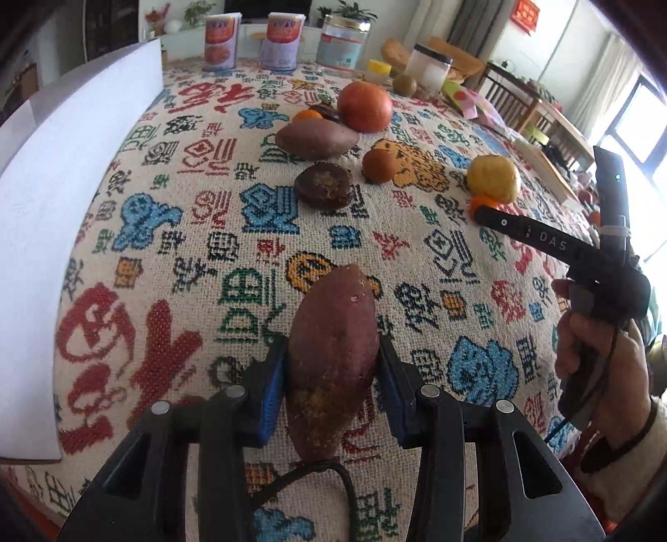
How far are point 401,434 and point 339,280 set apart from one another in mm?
69

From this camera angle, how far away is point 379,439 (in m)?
0.119

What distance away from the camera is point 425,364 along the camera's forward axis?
0.480 ft

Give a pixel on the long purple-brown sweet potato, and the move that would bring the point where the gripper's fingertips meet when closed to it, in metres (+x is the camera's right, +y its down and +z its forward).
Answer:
(332, 317), offset (0.001, -0.018, -0.029)

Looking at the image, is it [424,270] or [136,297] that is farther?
[424,270]

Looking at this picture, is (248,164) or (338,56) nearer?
(248,164)

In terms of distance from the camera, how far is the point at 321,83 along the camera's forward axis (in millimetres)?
342

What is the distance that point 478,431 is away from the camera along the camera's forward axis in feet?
0.203

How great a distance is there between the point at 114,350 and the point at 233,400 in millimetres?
105

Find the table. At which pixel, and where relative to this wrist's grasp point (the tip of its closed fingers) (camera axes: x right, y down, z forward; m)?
[167, 259], offset (-0.106, -0.046, 0.014)

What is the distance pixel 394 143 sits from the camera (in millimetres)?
271

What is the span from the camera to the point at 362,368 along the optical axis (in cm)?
9.7

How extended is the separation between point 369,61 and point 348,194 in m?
0.421

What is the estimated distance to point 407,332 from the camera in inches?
6.09

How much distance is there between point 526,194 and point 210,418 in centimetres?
45.5

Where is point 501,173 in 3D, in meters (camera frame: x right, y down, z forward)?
(0.174, -0.104, 0.205)

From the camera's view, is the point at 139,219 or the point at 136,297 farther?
the point at 139,219

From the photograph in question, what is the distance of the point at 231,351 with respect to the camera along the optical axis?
128 millimetres

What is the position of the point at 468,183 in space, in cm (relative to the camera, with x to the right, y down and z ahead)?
(15.5, -10.4, 24.6)
